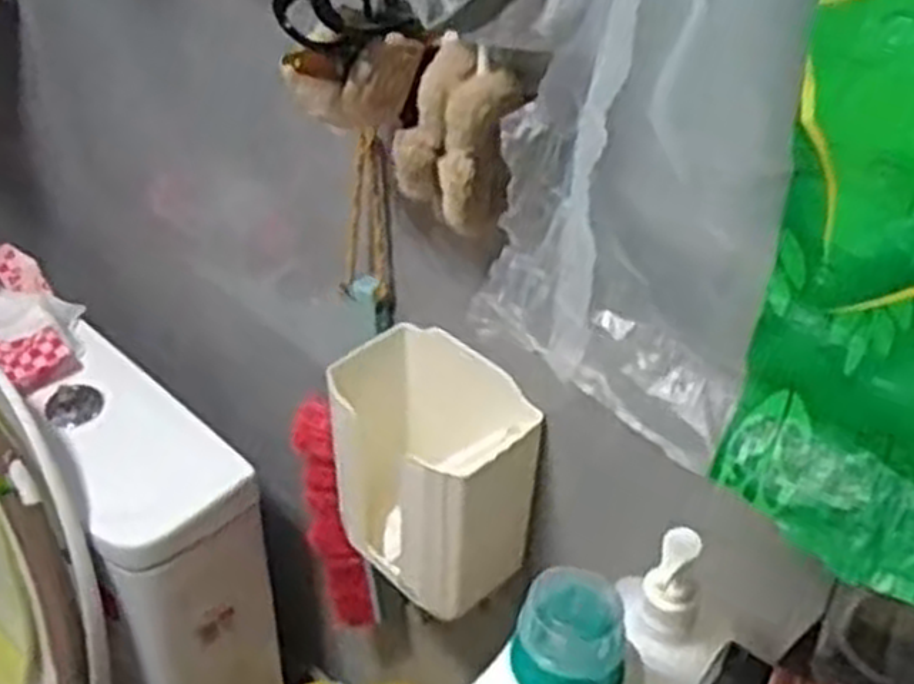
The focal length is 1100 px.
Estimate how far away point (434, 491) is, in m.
0.731
